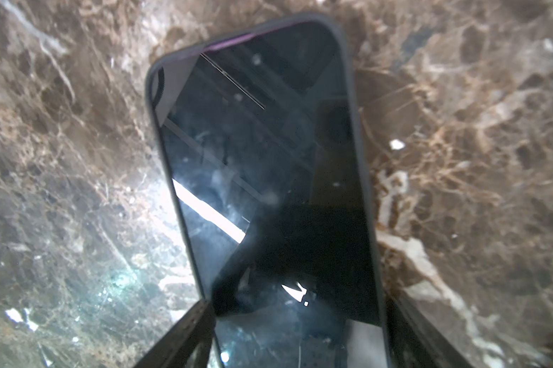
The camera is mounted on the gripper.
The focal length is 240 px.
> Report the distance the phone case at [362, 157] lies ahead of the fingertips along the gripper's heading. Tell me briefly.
Something like 1.6 cm.
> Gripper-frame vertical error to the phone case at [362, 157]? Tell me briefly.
The phone case at [362, 157] is 5.5 cm up.
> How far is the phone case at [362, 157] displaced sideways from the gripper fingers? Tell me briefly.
2.3 cm to the right or so.
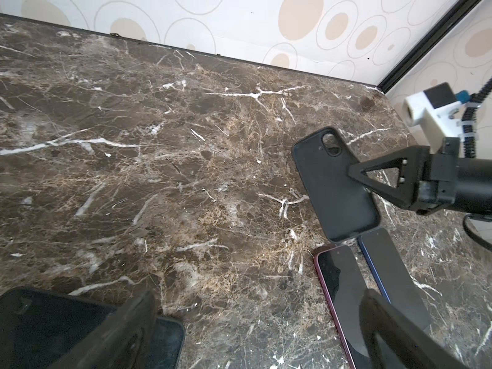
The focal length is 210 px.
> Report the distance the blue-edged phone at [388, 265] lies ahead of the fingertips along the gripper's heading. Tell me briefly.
Something like 18.0 cm.
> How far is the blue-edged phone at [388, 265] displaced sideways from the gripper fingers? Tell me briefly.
21.7 cm to the right or so.
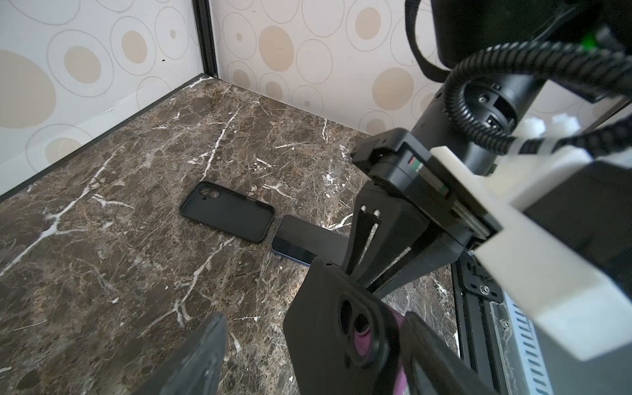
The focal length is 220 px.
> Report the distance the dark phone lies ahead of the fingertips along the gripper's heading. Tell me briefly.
Something like 24.0 cm.
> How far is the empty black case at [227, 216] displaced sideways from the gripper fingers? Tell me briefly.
14.1 cm to the left or so.
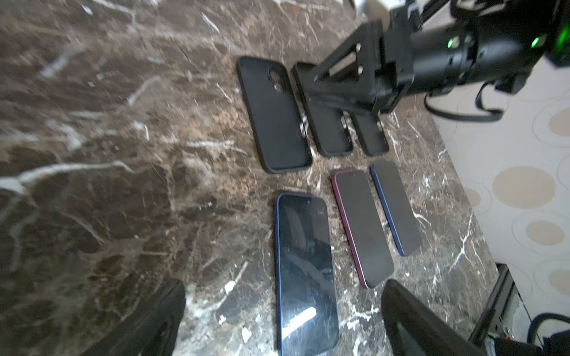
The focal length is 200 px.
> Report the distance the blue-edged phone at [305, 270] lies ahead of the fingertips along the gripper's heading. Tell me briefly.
Something like 8.7 cm.
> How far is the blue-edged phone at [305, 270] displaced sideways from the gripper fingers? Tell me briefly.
2.6 cm to the right or so.
